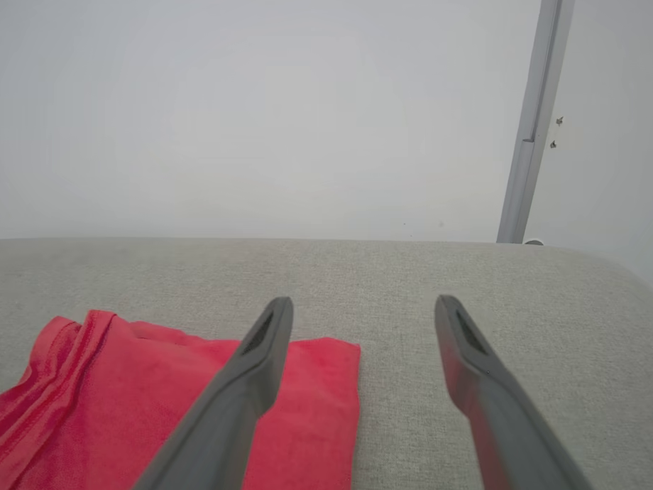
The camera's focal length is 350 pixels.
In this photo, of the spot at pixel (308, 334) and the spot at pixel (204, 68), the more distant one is the spot at pixel (204, 68).
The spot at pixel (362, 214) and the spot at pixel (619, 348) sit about 44 cm from each other.
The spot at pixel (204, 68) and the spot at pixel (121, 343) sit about 46 cm from each other.
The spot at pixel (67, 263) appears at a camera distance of 45 cm.
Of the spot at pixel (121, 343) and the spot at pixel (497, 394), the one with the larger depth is the spot at pixel (121, 343).
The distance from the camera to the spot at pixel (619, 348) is 26 cm.
